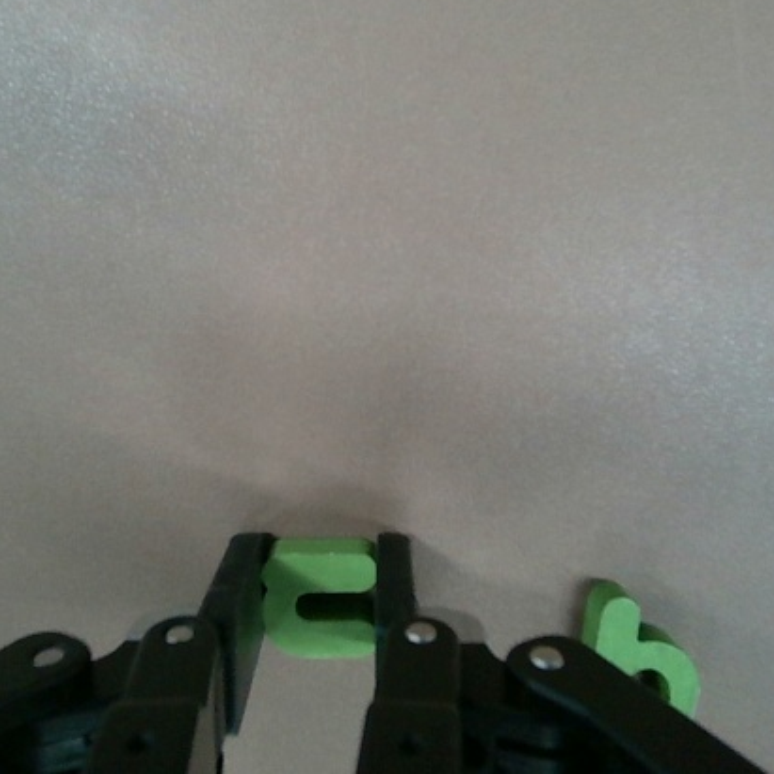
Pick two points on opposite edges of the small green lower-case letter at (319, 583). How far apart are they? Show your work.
Physical size ≈ 2.5 cm
Endpoints: (319, 539), (319, 658)
Size in the image = 658 - 539 = 119 px
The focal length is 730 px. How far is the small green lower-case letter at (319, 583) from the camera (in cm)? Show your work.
Distance from the camera = focal length · physical size / size in the image = 730 · 2.5 / 119 = 15.3 cm
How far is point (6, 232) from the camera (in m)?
0.149
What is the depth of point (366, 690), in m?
0.161
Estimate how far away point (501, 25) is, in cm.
14.6
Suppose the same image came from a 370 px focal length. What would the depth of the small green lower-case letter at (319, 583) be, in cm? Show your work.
Distance from the camera = focal length · physical size / size in the image = 370 · 2.5 / 119 = 7.8 cm
